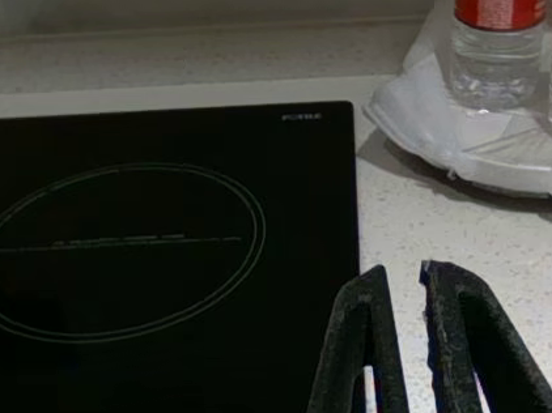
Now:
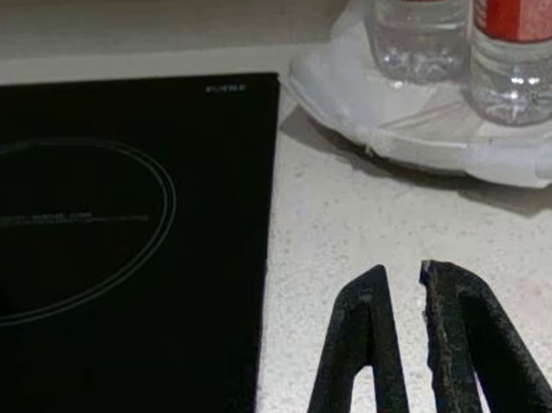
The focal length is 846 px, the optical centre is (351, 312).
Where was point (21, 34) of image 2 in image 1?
[98, 66]
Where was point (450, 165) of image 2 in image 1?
[535, 187]
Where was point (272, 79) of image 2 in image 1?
[347, 107]
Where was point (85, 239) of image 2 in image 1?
[181, 260]
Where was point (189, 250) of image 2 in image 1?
[283, 269]
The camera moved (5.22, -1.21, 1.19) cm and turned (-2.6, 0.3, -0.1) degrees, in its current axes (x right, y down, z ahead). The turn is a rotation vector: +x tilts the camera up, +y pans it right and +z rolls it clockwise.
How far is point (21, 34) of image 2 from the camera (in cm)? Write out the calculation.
Match in image 1: (98, 66)
Lens distortion: small
Without the rotation = (98, 66) rotated by (2.6, -0.3, 0.1) degrees = (90, 23)
Shift in x = 90 - 21 = 69 px
Pixels from centre = 90 - 351 = -261 px
Depth = (focal length * move right - pixels from centre * move ahead) / shift = (846 * 5.22 - (-261) * 1.19) / 69 = (4416.12 - (-310.59)) / 69 = 4726.71 / 69 = 68.5 cm
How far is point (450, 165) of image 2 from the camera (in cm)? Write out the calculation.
Match in image 1: (535, 187)
Lens distortion: small
Without the rotation = (535, 187) rotated by (2.6, -0.3, 0.1) degrees = (532, 148)
Shift in x = 532 - 450 = 82 px
Pixels from centre = 532 - 351 = 181 px
Depth = (focal length * move right - pixels from centre * move ahead) / shift = (846 * 5.22 - 181 * 1.19) / 82 = (4416.12 - 215.39) / 82 = 4200.73 / 82 = 51.2 cm
